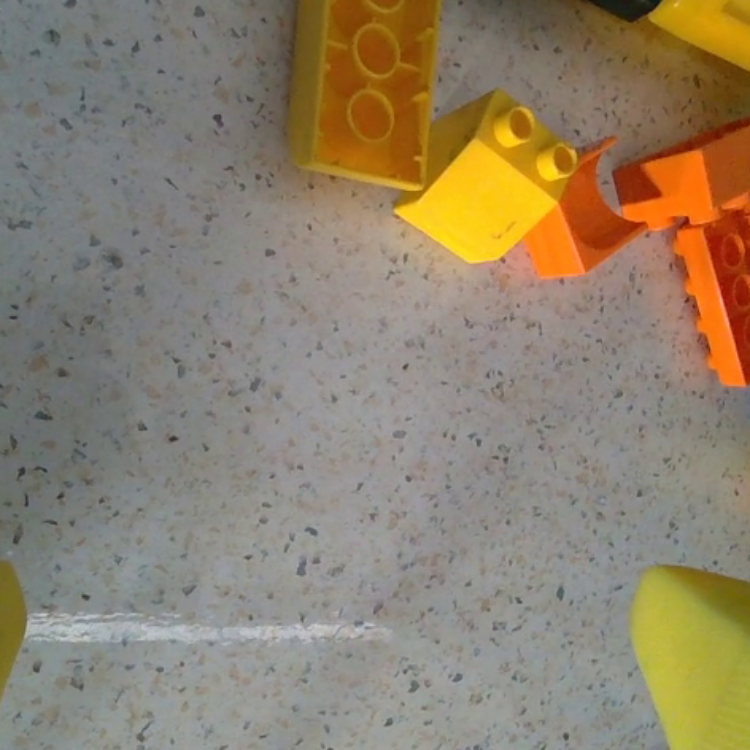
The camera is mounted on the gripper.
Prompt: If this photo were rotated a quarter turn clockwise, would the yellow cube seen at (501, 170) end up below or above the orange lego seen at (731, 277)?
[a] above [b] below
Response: a

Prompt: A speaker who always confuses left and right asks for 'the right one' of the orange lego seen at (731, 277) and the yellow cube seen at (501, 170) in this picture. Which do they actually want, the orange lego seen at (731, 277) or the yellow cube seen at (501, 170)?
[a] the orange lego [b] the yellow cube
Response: b

